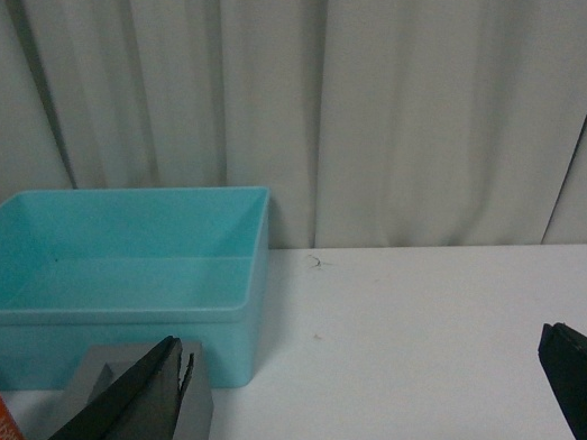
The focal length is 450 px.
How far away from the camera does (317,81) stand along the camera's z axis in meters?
0.510

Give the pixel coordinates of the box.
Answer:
[118,314]

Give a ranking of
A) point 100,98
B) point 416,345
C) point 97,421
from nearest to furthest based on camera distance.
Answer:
point 97,421 < point 416,345 < point 100,98

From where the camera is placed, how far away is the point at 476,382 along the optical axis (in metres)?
0.412

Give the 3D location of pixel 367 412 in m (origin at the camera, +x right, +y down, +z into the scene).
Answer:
(0.066, 0.171, 0.387)

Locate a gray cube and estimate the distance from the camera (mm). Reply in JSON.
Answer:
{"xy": [193, 414], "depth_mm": 316}

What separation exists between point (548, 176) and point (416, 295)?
0.752ft

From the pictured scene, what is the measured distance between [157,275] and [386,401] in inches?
12.84

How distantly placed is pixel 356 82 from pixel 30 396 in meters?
0.450

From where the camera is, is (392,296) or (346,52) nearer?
(346,52)

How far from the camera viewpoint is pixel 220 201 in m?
0.566

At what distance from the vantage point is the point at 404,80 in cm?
50.2

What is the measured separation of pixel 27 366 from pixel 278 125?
13.89 inches

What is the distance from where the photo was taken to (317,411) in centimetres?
38.9

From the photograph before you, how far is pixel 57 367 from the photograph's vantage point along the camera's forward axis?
0.398m

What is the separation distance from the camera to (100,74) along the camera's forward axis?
0.496m

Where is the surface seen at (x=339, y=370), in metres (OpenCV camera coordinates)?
(0.045, 0.148, 0.429)

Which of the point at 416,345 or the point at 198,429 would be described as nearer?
the point at 198,429

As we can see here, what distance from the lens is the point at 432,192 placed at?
58.3 cm
